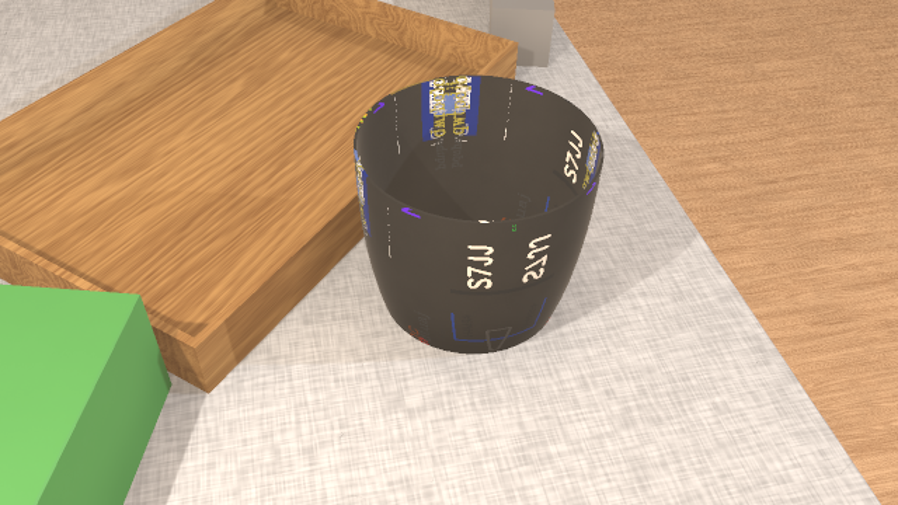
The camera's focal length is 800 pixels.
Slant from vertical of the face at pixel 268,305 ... 0°
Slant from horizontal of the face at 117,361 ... 90°
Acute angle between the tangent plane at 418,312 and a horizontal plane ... 81°
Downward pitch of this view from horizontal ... 44°
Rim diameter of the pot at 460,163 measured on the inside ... 12.0 centimeters
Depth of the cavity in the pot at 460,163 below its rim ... 10.0 centimeters
